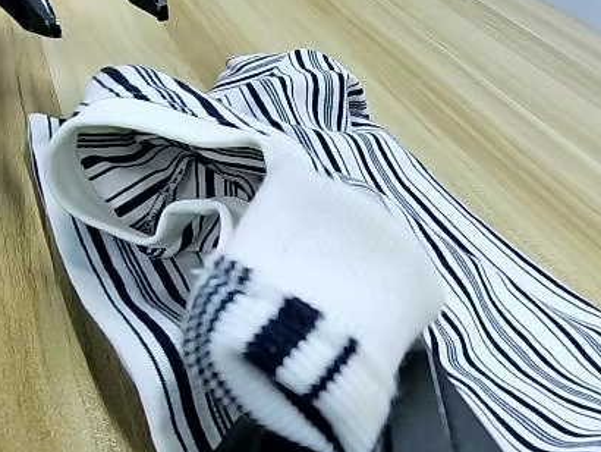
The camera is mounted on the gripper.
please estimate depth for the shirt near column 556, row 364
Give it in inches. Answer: 6.6
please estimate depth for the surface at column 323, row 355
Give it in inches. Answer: 2.2
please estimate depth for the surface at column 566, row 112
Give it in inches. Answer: 18.4
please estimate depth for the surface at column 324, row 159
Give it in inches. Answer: 10.3
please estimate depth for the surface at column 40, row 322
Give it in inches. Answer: 6.3
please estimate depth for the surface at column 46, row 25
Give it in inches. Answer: 7.0
